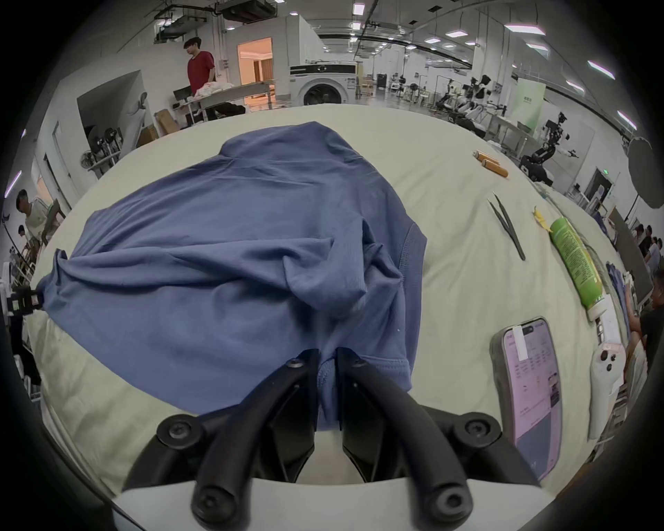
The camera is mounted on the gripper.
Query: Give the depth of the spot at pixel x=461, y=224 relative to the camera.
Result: 19.1 cm.
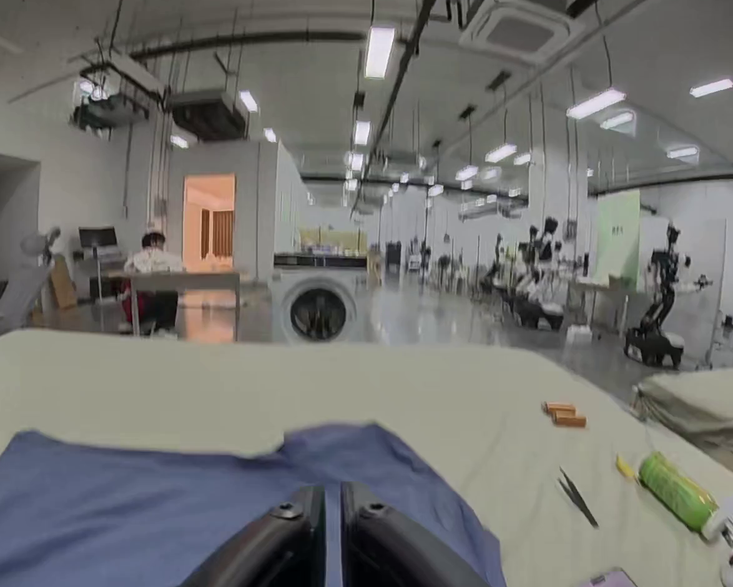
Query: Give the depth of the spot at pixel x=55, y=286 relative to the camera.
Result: 409.6 cm.
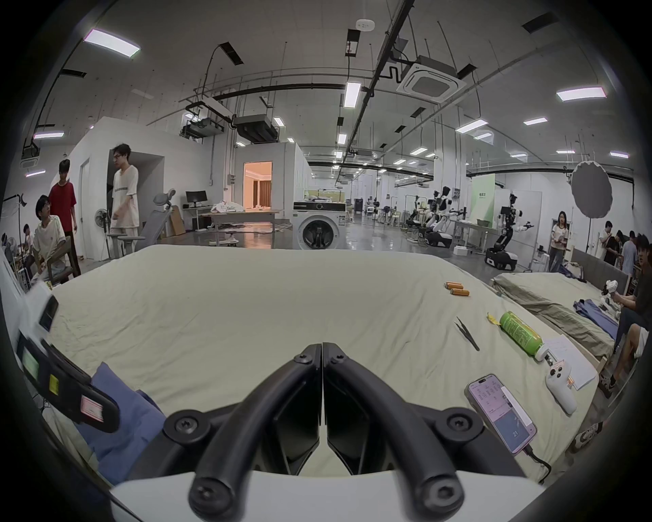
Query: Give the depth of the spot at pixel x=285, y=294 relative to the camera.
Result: 55.6 cm.
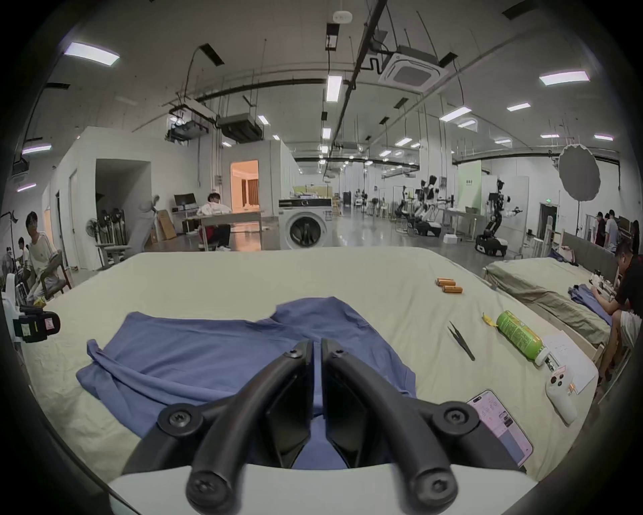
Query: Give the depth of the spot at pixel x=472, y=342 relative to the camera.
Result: 30.9 cm.
